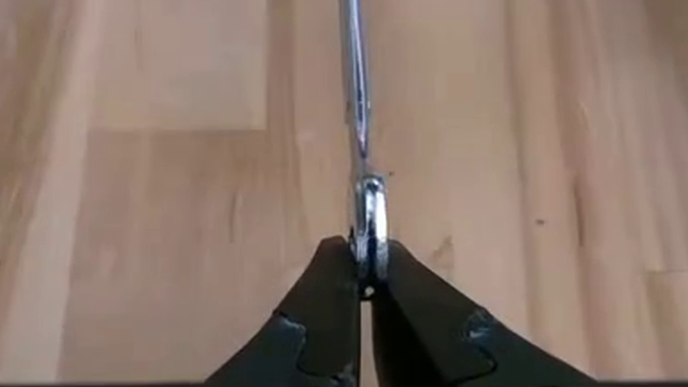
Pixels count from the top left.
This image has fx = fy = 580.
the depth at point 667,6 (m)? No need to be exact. About 0.17 m
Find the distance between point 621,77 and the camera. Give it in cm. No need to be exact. About 16 cm
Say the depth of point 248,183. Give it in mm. About 137 mm
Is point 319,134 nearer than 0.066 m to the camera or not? No
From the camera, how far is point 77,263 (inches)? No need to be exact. About 5 in
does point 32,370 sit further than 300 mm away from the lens No
